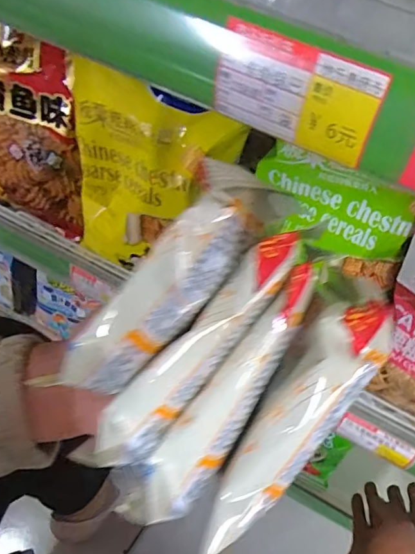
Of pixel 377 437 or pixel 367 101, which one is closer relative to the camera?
pixel 367 101

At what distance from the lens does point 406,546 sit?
1.213 feet

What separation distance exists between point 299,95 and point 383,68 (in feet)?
0.11

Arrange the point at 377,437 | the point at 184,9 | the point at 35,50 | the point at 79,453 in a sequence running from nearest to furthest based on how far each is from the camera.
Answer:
the point at 79,453
the point at 184,9
the point at 377,437
the point at 35,50

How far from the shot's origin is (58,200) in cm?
47.0

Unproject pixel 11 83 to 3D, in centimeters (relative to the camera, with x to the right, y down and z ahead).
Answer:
(-16.1, -15.6, 42.1)

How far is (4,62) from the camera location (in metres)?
0.42

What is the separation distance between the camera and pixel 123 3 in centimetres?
21.9

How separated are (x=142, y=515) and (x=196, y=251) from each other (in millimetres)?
101

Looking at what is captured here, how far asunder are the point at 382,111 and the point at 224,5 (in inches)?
2.96

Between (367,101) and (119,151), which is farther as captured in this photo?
(119,151)

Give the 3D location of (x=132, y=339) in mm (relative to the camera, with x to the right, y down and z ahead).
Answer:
(-27, 24, 172)

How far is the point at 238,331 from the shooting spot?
0.17m

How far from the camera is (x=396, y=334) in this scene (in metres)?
0.30

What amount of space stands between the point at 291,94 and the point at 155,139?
0.17 metres

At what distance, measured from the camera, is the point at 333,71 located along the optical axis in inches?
7.24

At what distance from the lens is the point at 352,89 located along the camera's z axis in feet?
0.60

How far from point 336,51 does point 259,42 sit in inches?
1.26

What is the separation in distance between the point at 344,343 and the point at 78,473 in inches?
23.32

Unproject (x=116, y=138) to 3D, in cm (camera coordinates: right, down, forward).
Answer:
(-6.6, -10.0, 36.7)

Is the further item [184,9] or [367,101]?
[184,9]

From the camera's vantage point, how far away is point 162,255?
0.17 meters

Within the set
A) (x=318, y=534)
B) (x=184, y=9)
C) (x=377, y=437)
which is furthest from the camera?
(x=318, y=534)
